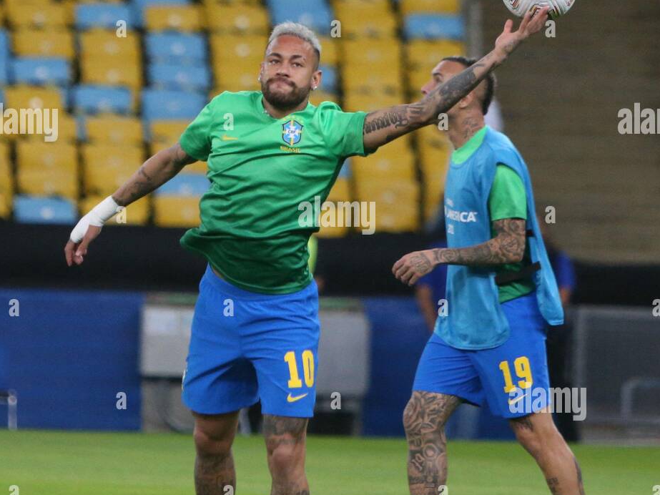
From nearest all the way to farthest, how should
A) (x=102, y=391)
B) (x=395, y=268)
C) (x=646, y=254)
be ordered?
(x=395, y=268) → (x=102, y=391) → (x=646, y=254)

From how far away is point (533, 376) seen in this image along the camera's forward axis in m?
7.97

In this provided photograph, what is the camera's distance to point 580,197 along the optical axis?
19974 millimetres

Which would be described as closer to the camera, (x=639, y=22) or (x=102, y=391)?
(x=102, y=391)

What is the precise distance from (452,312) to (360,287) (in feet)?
25.5

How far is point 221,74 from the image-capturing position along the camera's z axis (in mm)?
20179

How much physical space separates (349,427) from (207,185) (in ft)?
11.2

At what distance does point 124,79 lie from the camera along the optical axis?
19980 millimetres

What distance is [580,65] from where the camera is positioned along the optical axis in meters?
21.9

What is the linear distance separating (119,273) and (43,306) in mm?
758

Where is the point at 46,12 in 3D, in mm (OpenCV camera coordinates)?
(-3340, -2771, 20547)

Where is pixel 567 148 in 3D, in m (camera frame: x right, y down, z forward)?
(2.82, -1.18, 20.65)

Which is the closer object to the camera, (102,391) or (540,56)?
(102,391)

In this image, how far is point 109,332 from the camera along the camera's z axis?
15617 mm

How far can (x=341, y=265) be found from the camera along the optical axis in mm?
15836

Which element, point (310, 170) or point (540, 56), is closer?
point (310, 170)

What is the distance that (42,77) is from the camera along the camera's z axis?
19.5 metres

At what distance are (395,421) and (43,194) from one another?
4.57 meters

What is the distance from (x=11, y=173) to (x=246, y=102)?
1100cm

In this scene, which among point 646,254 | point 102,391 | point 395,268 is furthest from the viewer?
point 646,254

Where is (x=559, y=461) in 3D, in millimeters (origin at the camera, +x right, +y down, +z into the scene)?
(1043, 970, 7901)

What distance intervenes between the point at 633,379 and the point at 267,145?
29.9 feet

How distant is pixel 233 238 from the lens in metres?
7.69
